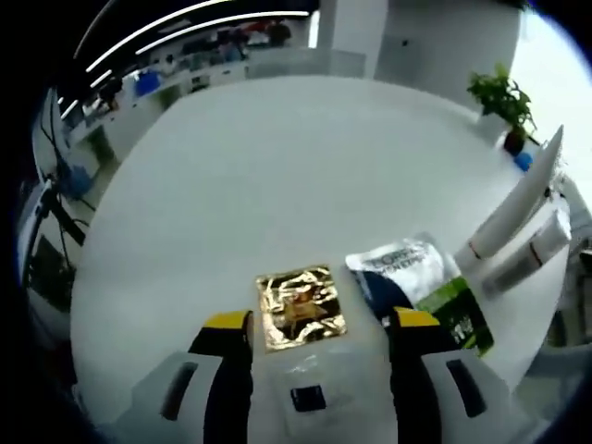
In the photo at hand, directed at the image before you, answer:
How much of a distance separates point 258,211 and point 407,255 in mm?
161

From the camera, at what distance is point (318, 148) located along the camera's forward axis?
285 millimetres

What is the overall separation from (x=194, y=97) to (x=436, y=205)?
2.891ft

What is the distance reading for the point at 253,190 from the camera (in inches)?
8.80

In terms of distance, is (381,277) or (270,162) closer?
(381,277)

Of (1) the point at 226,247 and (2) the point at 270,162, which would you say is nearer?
(1) the point at 226,247

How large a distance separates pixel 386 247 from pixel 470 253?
0.093 m

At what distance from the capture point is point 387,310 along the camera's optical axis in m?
0.143

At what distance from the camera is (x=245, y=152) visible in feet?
0.901

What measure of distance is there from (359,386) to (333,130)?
368 mm

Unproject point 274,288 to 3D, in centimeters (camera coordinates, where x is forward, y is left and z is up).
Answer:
(15.6, 3.4, -5.0)

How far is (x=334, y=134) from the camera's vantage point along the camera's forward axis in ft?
1.041

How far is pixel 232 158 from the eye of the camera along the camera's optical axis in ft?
0.864

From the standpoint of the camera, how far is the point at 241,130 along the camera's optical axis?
1.054 feet

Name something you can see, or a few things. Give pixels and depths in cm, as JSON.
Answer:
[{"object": "gold foil sachet", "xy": [301, 306], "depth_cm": 14.8}, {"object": "green-and-white sachet", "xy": [422, 283], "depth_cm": 15.8}, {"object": "tabletop", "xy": [277, 176], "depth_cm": 24.0}]

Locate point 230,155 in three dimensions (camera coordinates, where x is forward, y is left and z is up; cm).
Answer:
(26.9, 12.9, 11.1)

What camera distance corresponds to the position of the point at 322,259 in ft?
0.572

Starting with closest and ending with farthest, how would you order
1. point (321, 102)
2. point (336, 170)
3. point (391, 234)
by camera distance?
1. point (391, 234)
2. point (336, 170)
3. point (321, 102)
